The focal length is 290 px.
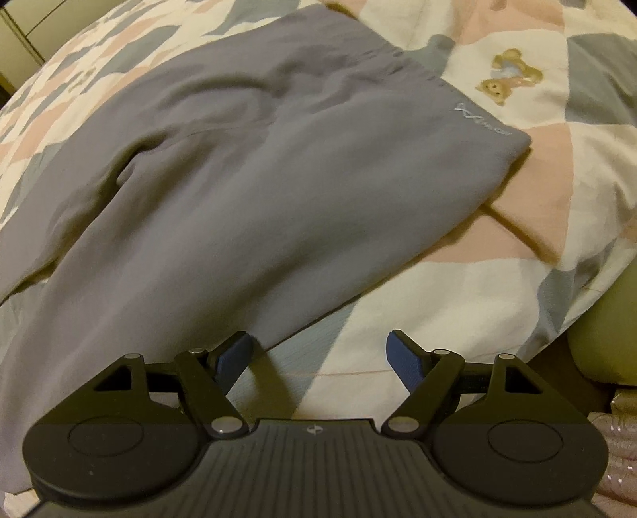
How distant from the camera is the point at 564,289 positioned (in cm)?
15.5

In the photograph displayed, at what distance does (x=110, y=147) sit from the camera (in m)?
0.232

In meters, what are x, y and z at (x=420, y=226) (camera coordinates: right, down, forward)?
(0.060, -0.024, 0.157)

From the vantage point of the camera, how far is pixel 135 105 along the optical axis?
9.73 inches

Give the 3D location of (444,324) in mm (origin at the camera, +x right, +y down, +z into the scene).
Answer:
(73, 31, 152)

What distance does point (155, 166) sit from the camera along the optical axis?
18.0cm

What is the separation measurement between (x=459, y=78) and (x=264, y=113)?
17.7 cm

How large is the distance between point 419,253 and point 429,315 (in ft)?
0.115

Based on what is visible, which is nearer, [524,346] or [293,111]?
[524,346]

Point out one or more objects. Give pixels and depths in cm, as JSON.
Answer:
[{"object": "grey pants", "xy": [247, 191], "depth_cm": 16.5}, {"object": "quilt", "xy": [497, 279], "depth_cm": 15.8}]

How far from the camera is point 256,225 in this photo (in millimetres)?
160

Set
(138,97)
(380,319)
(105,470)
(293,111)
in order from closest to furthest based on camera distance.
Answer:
(105,470) → (380,319) → (293,111) → (138,97)

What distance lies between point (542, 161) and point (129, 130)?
36.7 cm

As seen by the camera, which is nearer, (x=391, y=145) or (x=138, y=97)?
(x=391, y=145)

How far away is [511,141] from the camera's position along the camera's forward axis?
156mm

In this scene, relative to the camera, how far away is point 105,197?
19.0 cm

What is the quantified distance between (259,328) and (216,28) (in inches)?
16.71

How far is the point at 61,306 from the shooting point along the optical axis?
17.1 cm
